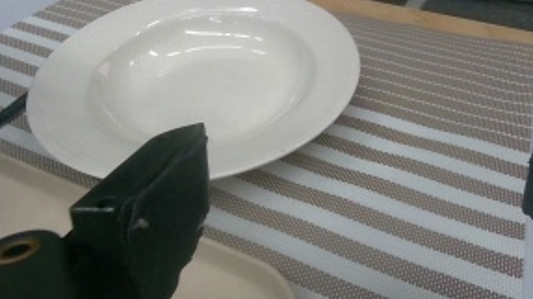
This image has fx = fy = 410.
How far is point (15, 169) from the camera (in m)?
0.234
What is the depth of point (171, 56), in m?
0.318
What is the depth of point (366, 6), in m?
0.444
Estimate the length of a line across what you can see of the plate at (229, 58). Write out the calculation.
True size ≈ 20.6 cm
Edge pixels: (34, 82), (357, 82)
Size in pixels = 357 - 34 = 323 px
